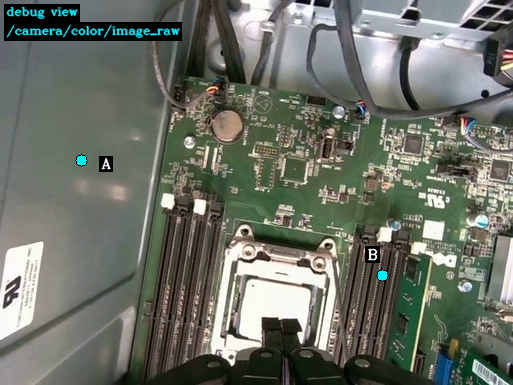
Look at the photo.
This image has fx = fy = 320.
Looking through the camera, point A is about 12.7cm away.
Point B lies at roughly 20.3cm from the camera.
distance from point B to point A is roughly 18.1cm
